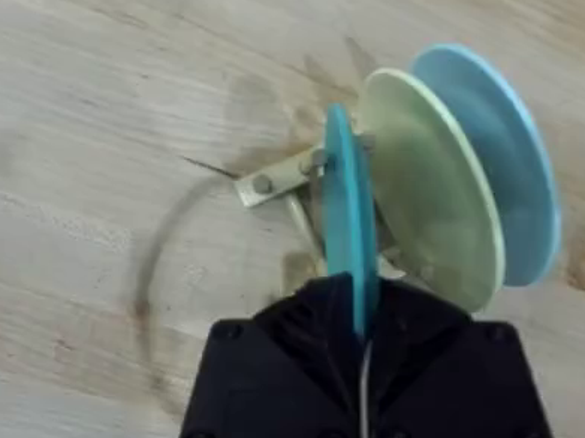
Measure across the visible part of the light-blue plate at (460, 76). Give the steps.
True size ≈ 9.7 cm
Edge pixels: (450, 45), (548, 268)
Apparent size = √((548 − 450)² + (268 − 45)²) = 244 px
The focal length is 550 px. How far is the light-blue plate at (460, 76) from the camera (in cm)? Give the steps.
Depth = focal length × true size / apparent size = 550 × 9.7 / 244 = 21.9 cm
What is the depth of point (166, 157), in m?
0.291
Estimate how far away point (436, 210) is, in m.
0.238
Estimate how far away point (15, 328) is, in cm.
28.6
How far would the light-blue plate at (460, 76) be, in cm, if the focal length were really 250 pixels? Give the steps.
Depth = focal length × true size / apparent size = 250 × 9.7 / 244 = 9.9 cm
